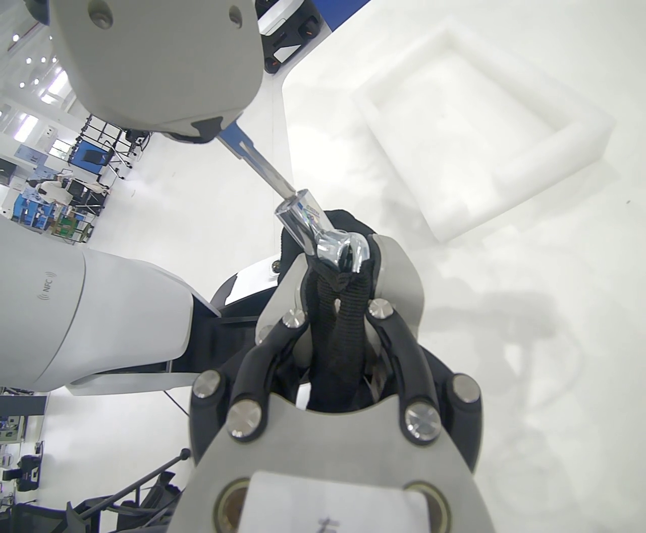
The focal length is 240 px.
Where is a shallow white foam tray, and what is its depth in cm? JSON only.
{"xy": [484, 131], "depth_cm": 25.6}
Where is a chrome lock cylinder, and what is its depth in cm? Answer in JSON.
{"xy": [303, 217], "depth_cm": 9.9}
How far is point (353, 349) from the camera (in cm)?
9.5
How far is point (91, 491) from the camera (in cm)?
177.2
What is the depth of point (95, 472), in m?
1.812
